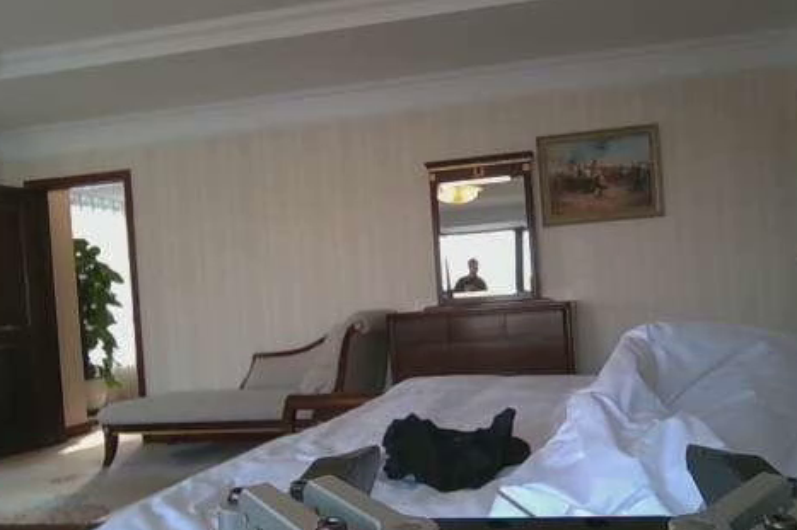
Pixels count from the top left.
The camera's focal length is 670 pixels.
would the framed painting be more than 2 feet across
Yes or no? Yes.
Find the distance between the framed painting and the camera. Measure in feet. 14.3
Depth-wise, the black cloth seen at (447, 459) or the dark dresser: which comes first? black cloth
